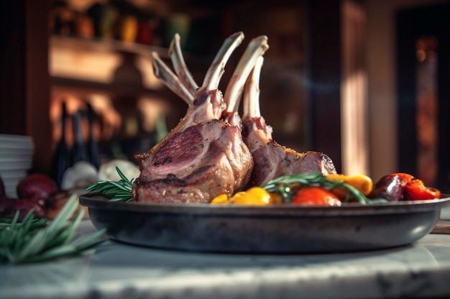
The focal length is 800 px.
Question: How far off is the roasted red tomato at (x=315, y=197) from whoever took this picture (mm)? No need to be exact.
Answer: 596

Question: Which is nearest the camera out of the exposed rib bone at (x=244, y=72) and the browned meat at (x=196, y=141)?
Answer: browned meat

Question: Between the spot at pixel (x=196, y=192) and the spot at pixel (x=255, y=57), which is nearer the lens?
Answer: spot at pixel (x=196, y=192)

